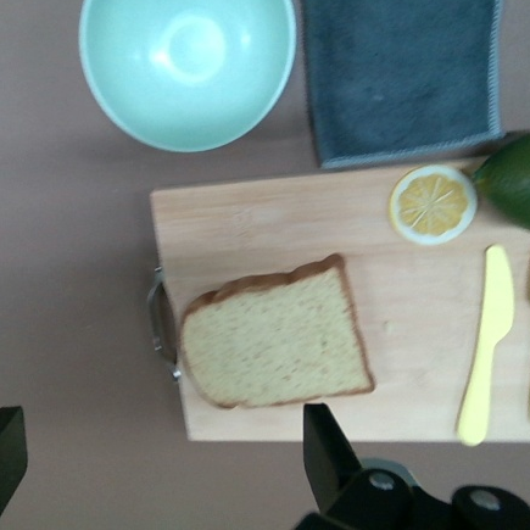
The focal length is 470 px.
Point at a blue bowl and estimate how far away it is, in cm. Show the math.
Location: (189, 24)
Edge pixels: (79, 48), (294, 48)
Apparent span = 294 - 79 = 215 px
Real span ≈ 13.4 cm
Depth = focal length × real span / apparent span = 470 × 13.4 / 215 = 29.3 cm
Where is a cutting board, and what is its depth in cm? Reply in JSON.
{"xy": [224, 232], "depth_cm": 36.8}
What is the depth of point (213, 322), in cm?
37.5
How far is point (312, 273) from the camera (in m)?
0.354
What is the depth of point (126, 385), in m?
0.440
